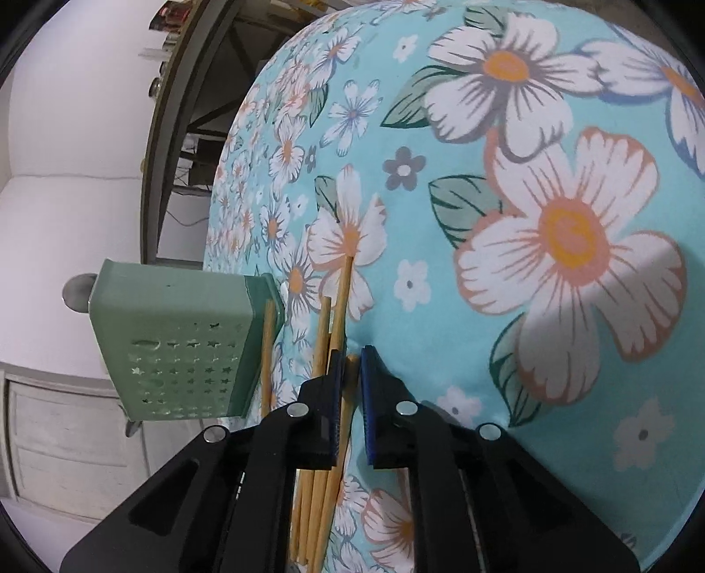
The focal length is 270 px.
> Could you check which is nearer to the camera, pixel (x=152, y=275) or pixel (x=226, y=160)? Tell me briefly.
pixel (x=152, y=275)
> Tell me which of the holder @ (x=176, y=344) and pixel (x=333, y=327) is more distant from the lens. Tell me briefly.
The holder @ (x=176, y=344) lies farther out.
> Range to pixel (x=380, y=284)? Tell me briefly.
About 105 mm.
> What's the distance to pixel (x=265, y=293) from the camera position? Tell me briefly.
Close to 207 mm.
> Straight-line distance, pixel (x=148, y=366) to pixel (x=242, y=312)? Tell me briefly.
Straight line: 98 mm.
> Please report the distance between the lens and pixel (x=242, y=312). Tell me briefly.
Close to 184 mm.
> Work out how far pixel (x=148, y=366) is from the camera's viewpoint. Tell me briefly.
168 mm, roughly.
